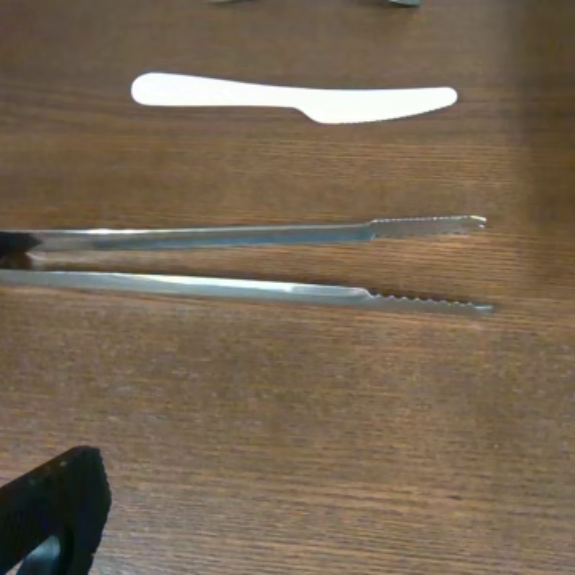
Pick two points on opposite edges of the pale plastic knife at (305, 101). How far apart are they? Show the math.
Real size ≈ 17.0 cm
Opposite edges: (131, 92), (437, 108)
Apparent size = sqrt((437 - 131)^2 + (108 - 92)^2) = 306 px
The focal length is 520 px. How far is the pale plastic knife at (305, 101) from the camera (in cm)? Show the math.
Distance from the camera = focal length * real size / apparent size = 520 * 17.0 / 306 = 28.9 cm
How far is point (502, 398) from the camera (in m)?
0.19
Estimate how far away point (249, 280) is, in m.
0.23
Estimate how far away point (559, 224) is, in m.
0.22
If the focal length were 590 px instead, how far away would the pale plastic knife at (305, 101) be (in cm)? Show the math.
Distance from the camera = focal length * real size / apparent size = 590 * 17.0 / 306 = 32.8 cm
